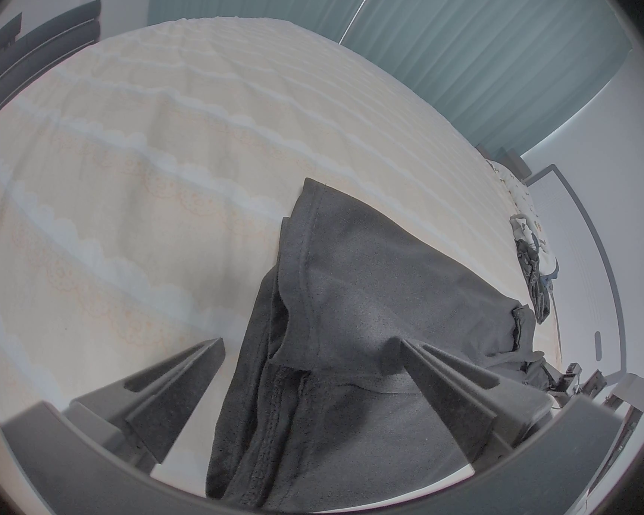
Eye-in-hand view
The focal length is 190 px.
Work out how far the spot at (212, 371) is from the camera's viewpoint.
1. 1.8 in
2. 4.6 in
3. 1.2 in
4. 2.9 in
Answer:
4.
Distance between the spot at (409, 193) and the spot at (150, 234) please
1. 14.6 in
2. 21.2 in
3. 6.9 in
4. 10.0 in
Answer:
4.
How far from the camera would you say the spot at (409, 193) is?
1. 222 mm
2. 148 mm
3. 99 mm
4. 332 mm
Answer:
1.
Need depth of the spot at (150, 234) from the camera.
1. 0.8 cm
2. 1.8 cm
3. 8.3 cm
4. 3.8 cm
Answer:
3.
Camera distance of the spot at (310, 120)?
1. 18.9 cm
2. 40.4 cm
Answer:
1.
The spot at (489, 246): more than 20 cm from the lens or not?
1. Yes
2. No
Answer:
1.
